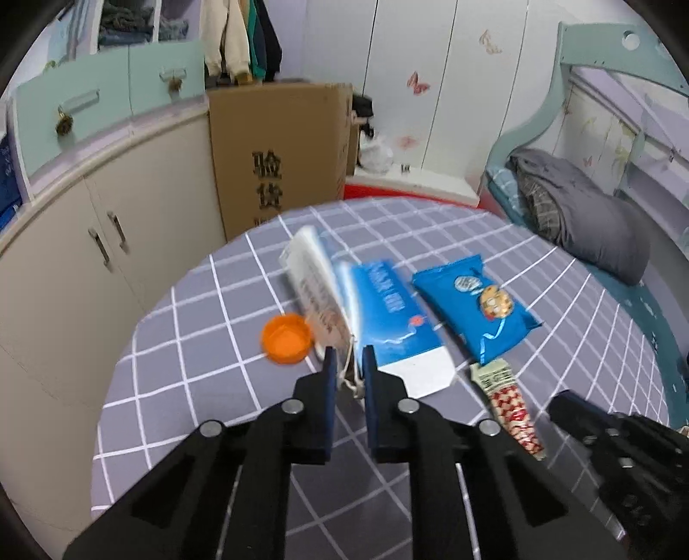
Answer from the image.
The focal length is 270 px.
Query: Estimate the real-world distance between the red-and-white snack wrapper at (508, 396) and the opened blue-and-white toothpaste box at (388, 319). Answer in meters.
Result: 0.093 m
Query: From the camera's point of view, is the red-and-white snack wrapper or the blue cookie packet farther away?
Result: the blue cookie packet
Query: Quick one: is the orange cap under 0.05 m wide? Answer yes or no.
Result: yes
Query: Say which is nearer to the lens: the tall cardboard box at (276, 160) or the grey checked round table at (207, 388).
Result: the grey checked round table
